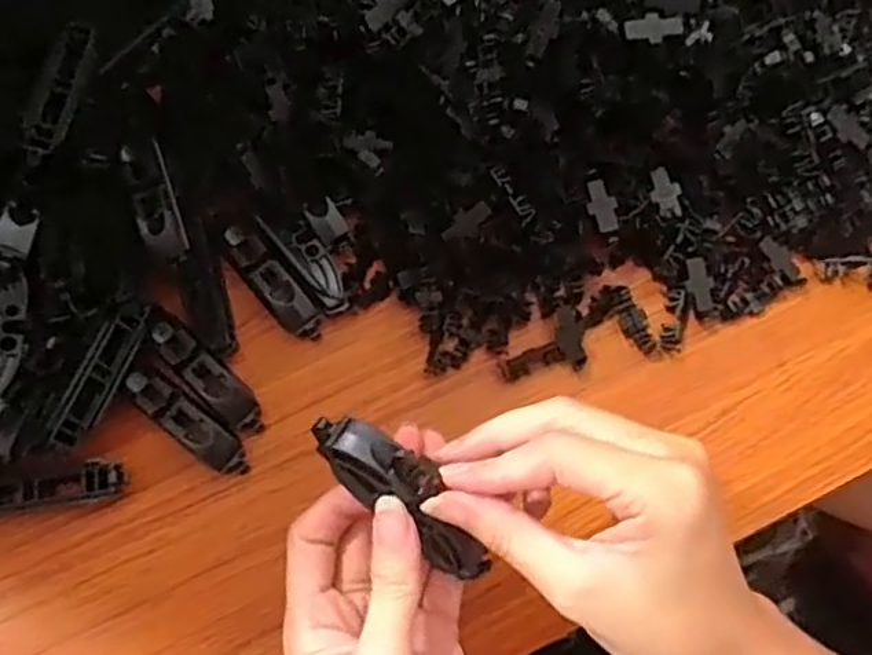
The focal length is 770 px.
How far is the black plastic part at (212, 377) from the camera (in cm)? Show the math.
Edges: (148, 316), (261, 429)
True size ≈ 7.4 cm
Size in the image = √((261 - 148)² + (429 - 316)²) = 160 px
Depth = focal length · true size / size in the image = 770 · 7.4 / 160 = 35.6 cm
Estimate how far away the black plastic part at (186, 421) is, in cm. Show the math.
Edges: (129, 374), (247, 471)
True size ≈ 7.0 cm
Size in the image = √((247 - 129)² + (471 - 374)²) = 153 px
Depth = focal length · true size / size in the image = 770 · 7.0 / 153 = 35.2 cm
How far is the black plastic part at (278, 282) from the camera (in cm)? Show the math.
Edges: (225, 228), (318, 338)
True size ≈ 7.0 cm
Size in the image = √((318 - 225)² + (338 - 228)²) = 144 px
Depth = focal length · true size / size in the image = 770 · 7.0 / 144 = 37.4 cm
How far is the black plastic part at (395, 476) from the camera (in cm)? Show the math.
Edges: (318, 419), (489, 569)
True size ≈ 8.1 cm
Size in the image = √((489 - 318)² + (569 - 419)²) = 227 px
Depth = focal length · true size / size in the image = 770 · 8.1 / 227 = 27.5 cm
